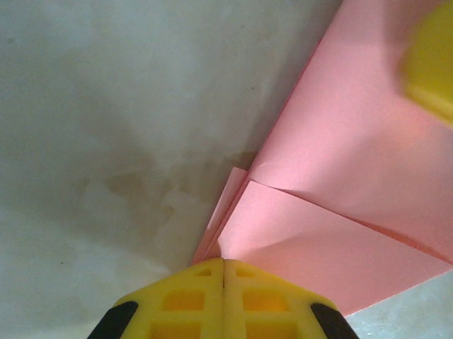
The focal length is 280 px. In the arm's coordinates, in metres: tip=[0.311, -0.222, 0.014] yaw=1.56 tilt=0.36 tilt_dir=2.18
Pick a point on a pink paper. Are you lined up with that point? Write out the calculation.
Pink paper: pixel (277, 232)
Spot straight below the gripper: (223, 271)
Error right in the picture ≈ 0.018 m
Error up in the picture ≈ 0.014 m
Picture right, in the arm's axes = (cos(yaw), sin(yaw)) = (cos(1.56), sin(1.56)) = (0.011, 1.000)
Picture up, in the arm's axes = (-sin(yaw), cos(yaw)) = (-1.000, 0.011)
Move = error right * picture right + error up * picture up = 0.018 * (0.011, 1.000) + 0.014 * (-1.000, 0.011) = (-0.014, 0.018) m
New position = tip + move = (0.311, -0.222) + (-0.014, 0.018) = (0.297, -0.204) m
Length of the move = sqrt((-0.014)^2 + 0.018^2) = 0.023 m
Lined up (within 0.02 m)? 0.023 >= 0.02, so no
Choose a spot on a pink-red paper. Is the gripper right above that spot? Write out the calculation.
Pink-red paper: pixel (351, 148)
Spot straight below the gripper: (223, 271)
Error right in the picture ≈ 0.042 m
Error up in the picture ≈ 0.041 m
Picture right, in the arm's axes = (cos(yaw), sin(yaw)) = (cos(1.56), sin(1.56)) = (0.011, 1.000)
Picture up, in the arm's axes = (-sin(yaw), cos(yaw)) = (-1.000, 0.011)
Move = error right * picture right + error up * picture up = 0.042 * (0.011, 1.000) + 0.041 * (-1.000, 0.011) = (-0.041, 0.042) m
New position = tip + move = (0.311, -0.222) + (-0.041, 0.042) = (0.270, -0.180) m
Length of the move = sqrt((-0.041)^2 + 0.042^2) = 0.059 m
Lined up (within 0.02 m)? 0.059 >= 0.02, so no
